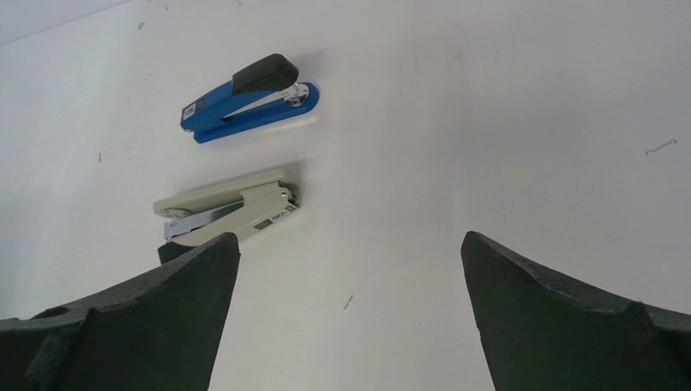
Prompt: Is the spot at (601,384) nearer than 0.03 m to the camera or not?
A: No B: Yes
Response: A

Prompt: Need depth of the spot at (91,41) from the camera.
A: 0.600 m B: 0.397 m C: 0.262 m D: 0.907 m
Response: A

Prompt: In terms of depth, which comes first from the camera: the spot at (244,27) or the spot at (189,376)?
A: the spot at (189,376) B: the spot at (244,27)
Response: A

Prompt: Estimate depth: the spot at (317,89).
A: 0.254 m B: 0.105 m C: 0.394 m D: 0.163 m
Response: C

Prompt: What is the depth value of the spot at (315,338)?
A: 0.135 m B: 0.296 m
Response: B

